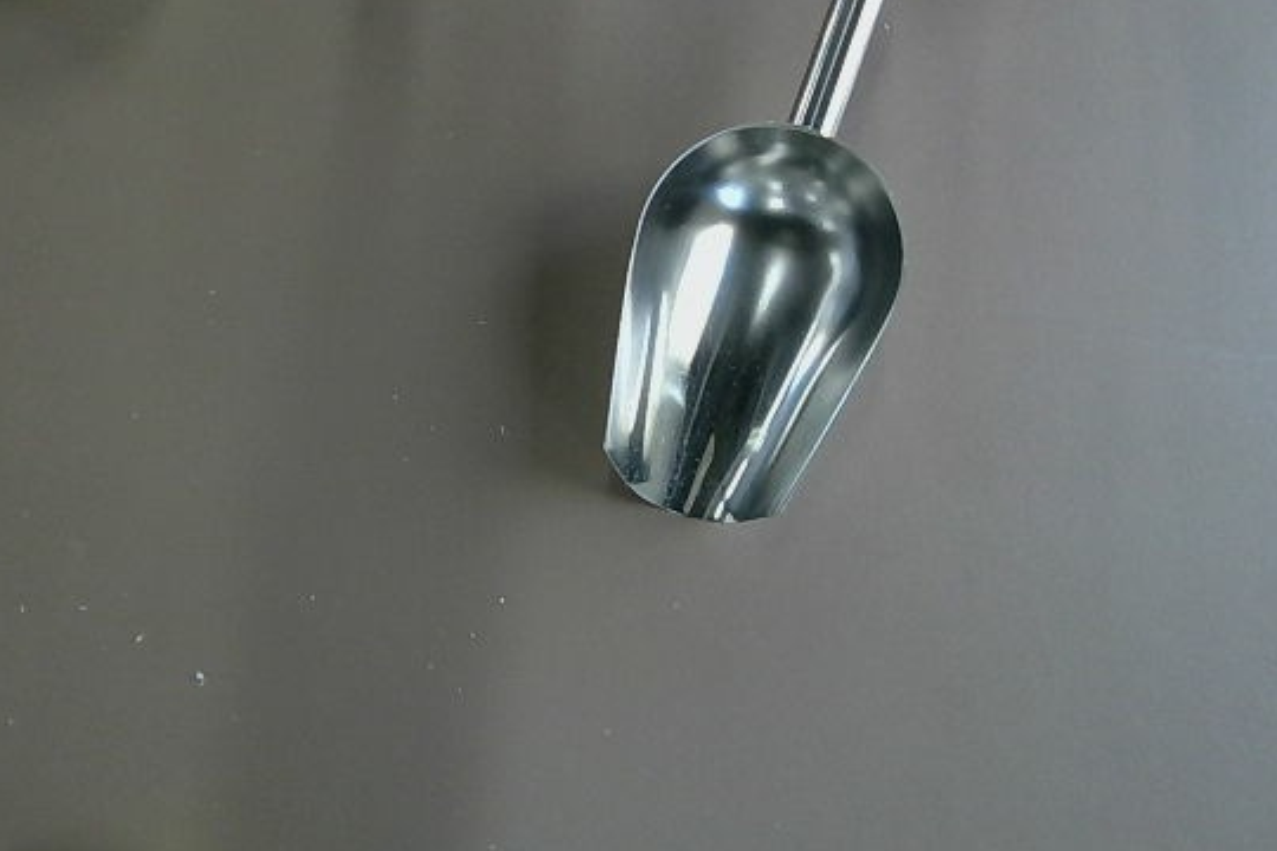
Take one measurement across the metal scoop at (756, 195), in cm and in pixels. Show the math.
Actual span ≈ 8.7 cm
Opposite edges: (665, 174), (900, 229)
Span in the image = √((900 − 665)² + (229 − 174)²) = 241 px
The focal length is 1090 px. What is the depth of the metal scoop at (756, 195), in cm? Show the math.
Depth = focal length × actual span ÷ span in the image = 1090 × 8.7 ÷ 241 = 39.3 cm
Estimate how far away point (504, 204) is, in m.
0.433
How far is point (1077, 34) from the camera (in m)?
0.449
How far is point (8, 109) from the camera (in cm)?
43.6
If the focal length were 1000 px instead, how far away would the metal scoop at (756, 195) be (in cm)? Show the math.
Depth = focal length × actual span ÷ span in the image = 1000 × 8.7 ÷ 241 = 36.1 cm
